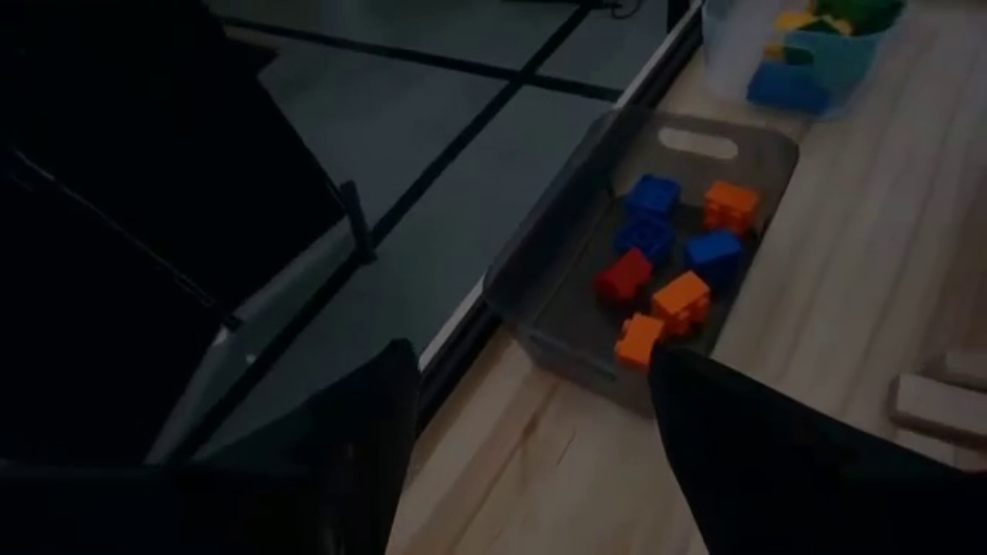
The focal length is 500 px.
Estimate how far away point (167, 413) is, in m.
1.528
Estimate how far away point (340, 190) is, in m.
1.877
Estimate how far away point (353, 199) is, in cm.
182.5
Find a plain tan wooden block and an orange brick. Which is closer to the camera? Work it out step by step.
Plain tan wooden block: pixel (936, 409), depth: about 26.8 cm
Orange brick: pixel (680, 301), depth: about 32.0 cm
Comparison: 26.8 < 32.0
Closer: plain tan wooden block
